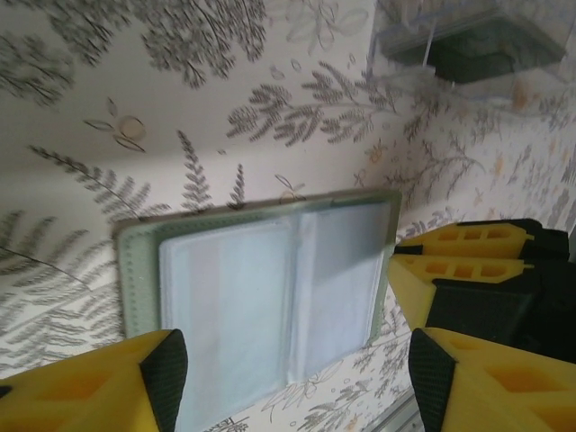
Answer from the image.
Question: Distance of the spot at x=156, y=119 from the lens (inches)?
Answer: 4.6 inches

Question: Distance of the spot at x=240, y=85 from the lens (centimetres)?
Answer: 13.3 centimetres

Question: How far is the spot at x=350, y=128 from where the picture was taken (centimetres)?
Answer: 17.7 centimetres

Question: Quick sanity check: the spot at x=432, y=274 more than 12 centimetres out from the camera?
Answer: yes

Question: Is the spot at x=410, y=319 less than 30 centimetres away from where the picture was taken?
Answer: yes

